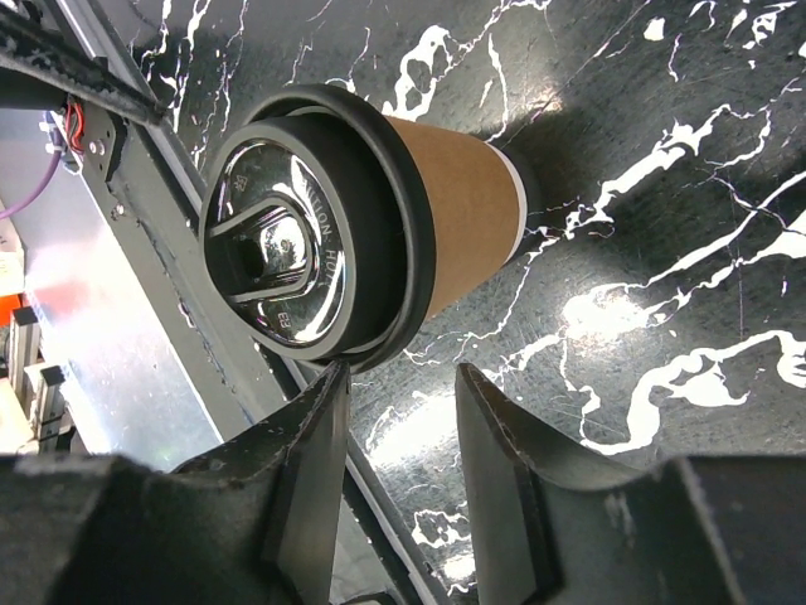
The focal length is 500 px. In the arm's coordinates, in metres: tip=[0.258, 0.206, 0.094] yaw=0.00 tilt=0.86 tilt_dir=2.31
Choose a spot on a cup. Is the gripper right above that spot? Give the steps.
Cup: pixel (354, 221)
Where the gripper would land: (528, 308)
Gap right in the image ≈ 0.001 m
Gap up in the image ≈ 0.046 m
Image right, in the arm's axes = (cos(yaw), sin(yaw)) = (cos(0.00), sin(0.00)) = (1.000, 0.000)
Image up, in the arm's axes = (-sin(yaw), cos(yaw)) = (0.000, 1.000)
Move = gap right × image right + gap up × image up = 0.001 × (1.000, 0.000) + 0.046 × (0.000, 1.000) = (0.001, 0.046) m
New position = tip + move = (0.258, 0.206) + (0.001, 0.046) = (0.259, 0.252) m
Length of the move = √(0.001² + 0.046²) = 0.046 m
Lined up (within 0.02 m)? 0.046 ≥ 0.02, so no
